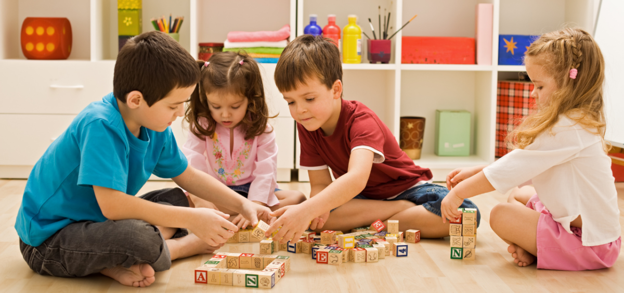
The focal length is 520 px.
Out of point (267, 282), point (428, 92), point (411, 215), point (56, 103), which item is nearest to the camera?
point (267, 282)

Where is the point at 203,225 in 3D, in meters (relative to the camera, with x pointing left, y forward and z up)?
(0.23, 1.11, -0.17)

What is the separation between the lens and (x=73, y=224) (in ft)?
3.72

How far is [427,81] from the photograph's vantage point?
2.79 m

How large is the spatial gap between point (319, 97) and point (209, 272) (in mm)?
550

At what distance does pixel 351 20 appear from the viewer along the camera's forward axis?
2.45 meters

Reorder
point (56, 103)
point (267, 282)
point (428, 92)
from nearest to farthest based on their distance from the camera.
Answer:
1. point (267, 282)
2. point (56, 103)
3. point (428, 92)

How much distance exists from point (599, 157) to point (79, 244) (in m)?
1.18

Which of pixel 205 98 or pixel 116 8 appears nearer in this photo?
pixel 205 98

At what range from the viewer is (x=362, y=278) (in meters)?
1.19

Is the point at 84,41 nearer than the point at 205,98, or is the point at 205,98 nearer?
the point at 205,98

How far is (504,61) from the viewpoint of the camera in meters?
2.49

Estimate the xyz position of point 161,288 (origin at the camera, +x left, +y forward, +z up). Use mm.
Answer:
(325, 1125, -308)

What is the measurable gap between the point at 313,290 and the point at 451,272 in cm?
34

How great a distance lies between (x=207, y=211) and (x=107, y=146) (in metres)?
0.25

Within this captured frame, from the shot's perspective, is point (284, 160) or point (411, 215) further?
point (284, 160)

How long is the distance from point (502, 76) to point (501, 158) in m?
1.65

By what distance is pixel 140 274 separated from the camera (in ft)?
3.70

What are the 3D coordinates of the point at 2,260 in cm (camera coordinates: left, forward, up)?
(76, 128, -28)

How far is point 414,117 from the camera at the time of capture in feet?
8.53

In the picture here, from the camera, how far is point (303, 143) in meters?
1.61

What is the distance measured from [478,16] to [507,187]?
4.85ft

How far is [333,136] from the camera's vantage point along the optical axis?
1.52 meters
